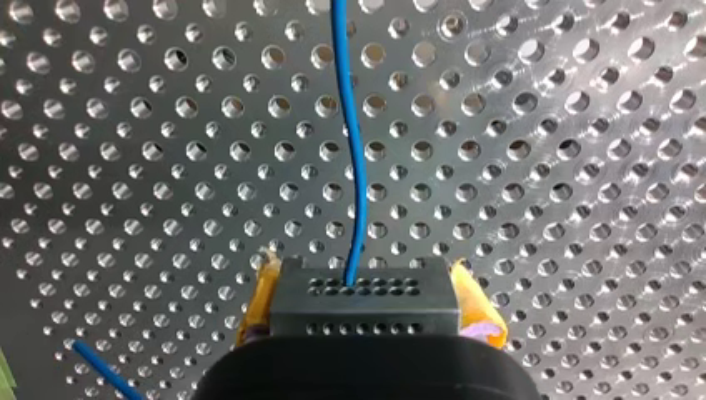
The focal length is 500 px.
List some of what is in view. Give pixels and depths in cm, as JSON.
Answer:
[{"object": "black connector", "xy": [363, 294], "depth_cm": 11.6}, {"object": "perforated counter", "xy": [581, 167], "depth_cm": 21.4}]

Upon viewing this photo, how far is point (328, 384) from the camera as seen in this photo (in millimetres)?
75

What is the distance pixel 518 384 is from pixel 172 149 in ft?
0.624

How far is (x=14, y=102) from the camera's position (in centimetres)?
22.0

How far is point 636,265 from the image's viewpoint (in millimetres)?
238

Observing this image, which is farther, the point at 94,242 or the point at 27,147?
the point at 94,242

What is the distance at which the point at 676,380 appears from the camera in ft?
0.884

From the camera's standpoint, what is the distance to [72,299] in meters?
0.276

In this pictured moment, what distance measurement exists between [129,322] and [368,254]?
145 millimetres

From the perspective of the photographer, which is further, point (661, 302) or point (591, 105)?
point (661, 302)

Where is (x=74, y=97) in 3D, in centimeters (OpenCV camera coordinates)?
(-12.1, -5.0, 21.7)

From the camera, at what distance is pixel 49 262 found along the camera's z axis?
10.41 inches

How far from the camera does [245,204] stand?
0.777 feet

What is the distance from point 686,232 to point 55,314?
1.073 feet

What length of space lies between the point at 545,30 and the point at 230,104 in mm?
130

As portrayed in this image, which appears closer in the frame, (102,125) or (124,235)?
(102,125)

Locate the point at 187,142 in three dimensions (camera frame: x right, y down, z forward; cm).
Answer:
(-7.5, -3.2, 22.3)

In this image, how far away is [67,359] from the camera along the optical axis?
0.988ft
